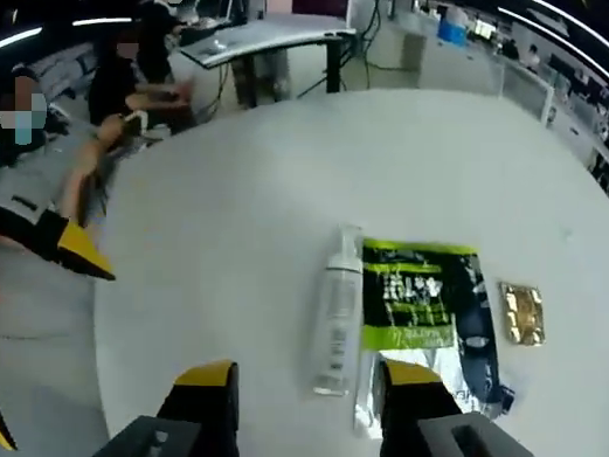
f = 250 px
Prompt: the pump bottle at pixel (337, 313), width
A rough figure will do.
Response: My estimate is 3 cm.

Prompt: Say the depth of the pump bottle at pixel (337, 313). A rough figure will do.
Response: 15 cm from the camera.

